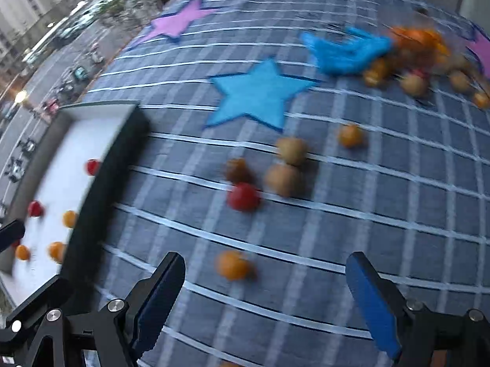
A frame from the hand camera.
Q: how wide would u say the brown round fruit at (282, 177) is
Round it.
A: It measures about 0.03 metres.
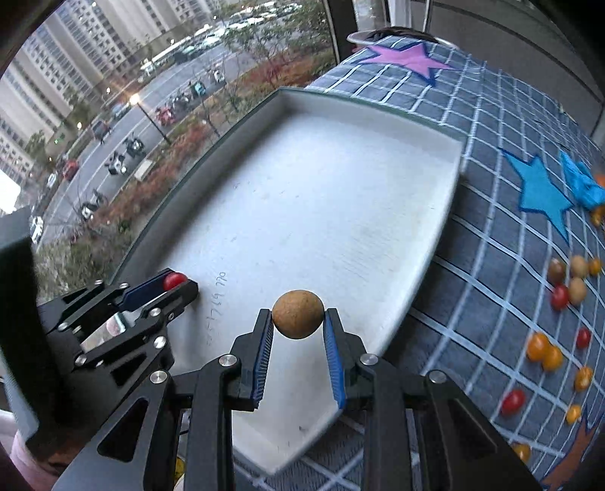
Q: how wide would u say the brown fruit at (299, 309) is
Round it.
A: It measures about 0.03 metres.
